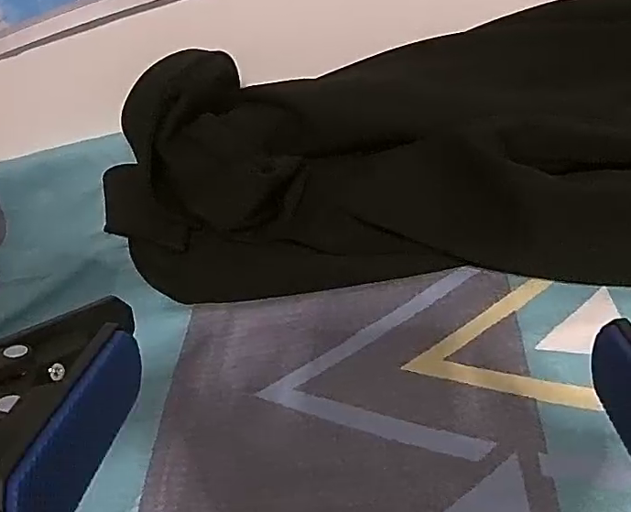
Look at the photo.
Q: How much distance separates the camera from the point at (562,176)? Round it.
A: Maybe 30 cm.
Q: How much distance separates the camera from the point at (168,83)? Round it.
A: Maybe 33 cm.
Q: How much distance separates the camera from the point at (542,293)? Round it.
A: Maybe 28 cm.
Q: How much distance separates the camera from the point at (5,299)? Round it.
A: Maybe 41 cm.
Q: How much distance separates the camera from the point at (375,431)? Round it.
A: Maybe 24 cm.
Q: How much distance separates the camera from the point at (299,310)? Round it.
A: Maybe 32 cm.
